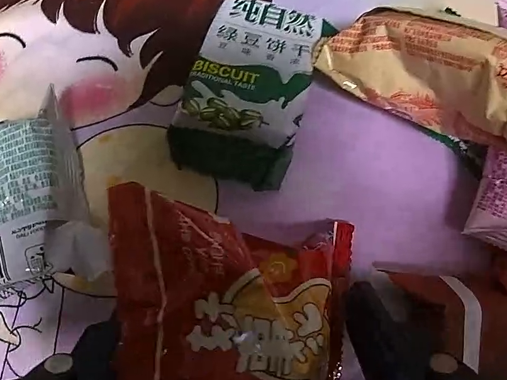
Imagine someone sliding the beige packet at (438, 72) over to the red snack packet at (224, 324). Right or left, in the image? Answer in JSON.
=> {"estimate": "left"}
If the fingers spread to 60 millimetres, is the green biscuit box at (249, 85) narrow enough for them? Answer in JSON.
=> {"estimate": true}
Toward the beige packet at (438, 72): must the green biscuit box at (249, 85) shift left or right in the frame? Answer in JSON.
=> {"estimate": "right"}
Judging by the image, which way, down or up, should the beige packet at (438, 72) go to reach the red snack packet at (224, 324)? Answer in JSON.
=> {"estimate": "down"}
